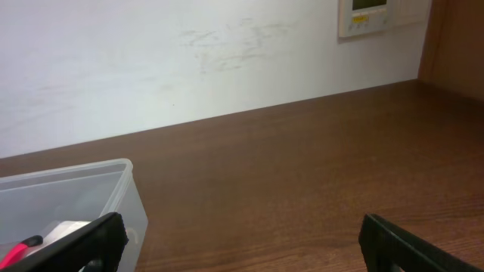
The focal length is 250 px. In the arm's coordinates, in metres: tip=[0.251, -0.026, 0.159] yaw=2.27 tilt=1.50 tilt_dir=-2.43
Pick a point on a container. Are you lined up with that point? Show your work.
Container: pixel (76, 193)
Where the gripper would land if it went straight down: below the image
Error right in the image ≈ -0.227 m
Error up in the image ≈ 0.168 m
Image right, in the arm's axes = (cos(yaw), sin(yaw)) = (cos(2.27), sin(2.27)) = (-0.644, 0.765)
Image up, in the arm's axes = (-sin(yaw), cos(yaw)) = (-0.765, -0.644)
Move = error right * image right + error up * image up = -0.227 * (-0.644, 0.765) + 0.168 * (-0.765, -0.644) = (0.018, -0.282) m
Target = tip + move = (0.251, -0.026) + (0.018, -0.282) = (0.269, -0.308) m
Length of the move = sqrt(0.018^2 + (-0.282)^2) = 0.283 m
Lined up (within 0.02 m)? 0.283 >= 0.02, so no
